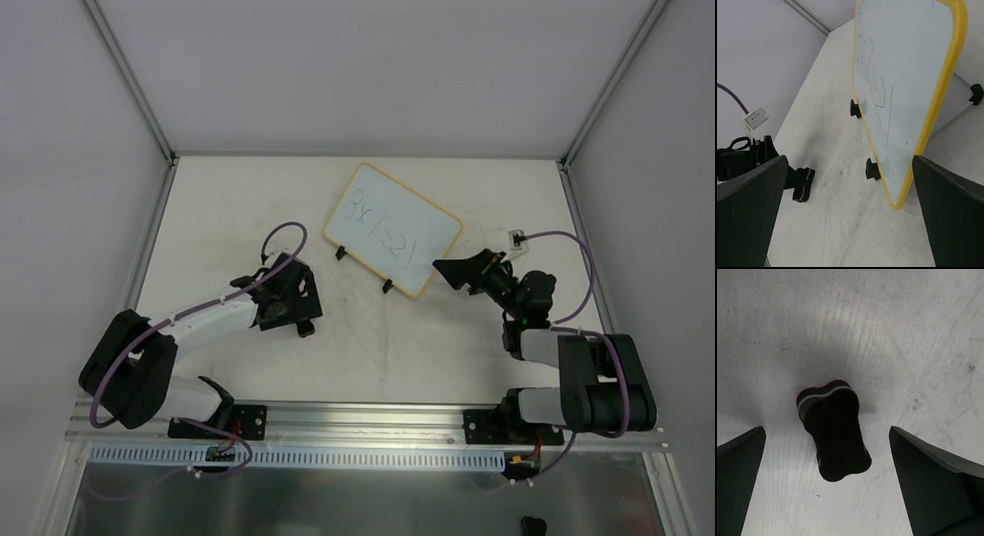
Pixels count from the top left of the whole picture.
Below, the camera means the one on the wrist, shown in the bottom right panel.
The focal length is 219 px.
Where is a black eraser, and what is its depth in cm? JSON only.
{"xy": [836, 442], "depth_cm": 14.6}
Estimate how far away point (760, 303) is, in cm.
12.3
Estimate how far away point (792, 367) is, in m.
0.142
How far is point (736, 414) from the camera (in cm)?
14.9
